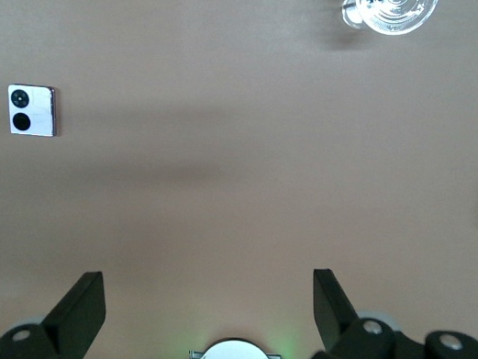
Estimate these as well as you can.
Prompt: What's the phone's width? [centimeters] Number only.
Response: 7.9

